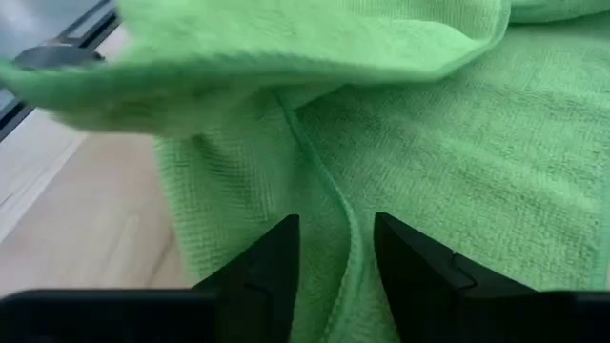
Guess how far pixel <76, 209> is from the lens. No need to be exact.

Pixel <76, 209> is at a depth of 5 in.

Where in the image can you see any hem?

<355, 240>

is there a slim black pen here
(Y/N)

N

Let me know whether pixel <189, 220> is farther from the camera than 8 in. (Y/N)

N

